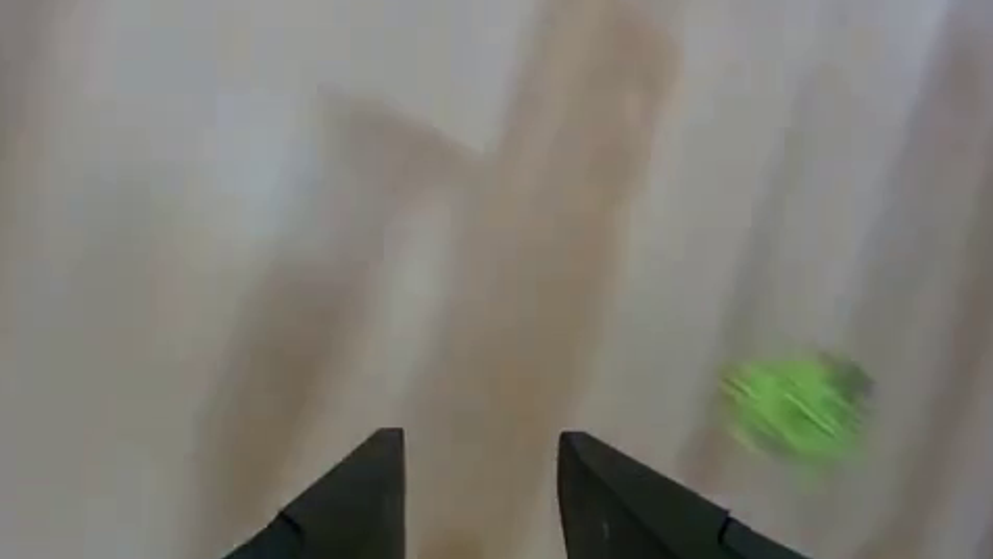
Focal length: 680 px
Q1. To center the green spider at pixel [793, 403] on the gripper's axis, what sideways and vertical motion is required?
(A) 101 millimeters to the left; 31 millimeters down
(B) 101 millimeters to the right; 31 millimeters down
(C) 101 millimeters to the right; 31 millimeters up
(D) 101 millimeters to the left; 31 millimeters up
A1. B

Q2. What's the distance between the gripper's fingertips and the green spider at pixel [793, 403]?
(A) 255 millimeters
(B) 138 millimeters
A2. B

